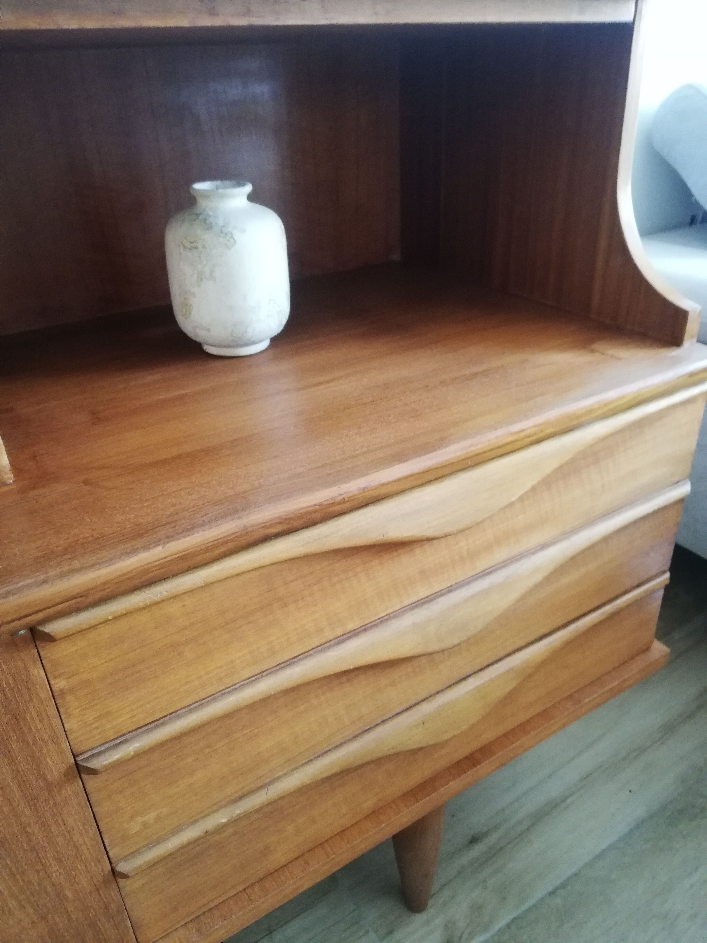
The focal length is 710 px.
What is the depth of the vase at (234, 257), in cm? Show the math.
Edges: (227, 179), (227, 356)
Real size ≈ 14.3 cm
Size in the image = 356 − 179 = 177 px
Distance from the camera = focal length × real size / size in the image = 710 × 14.3 / 177 = 57.4 cm
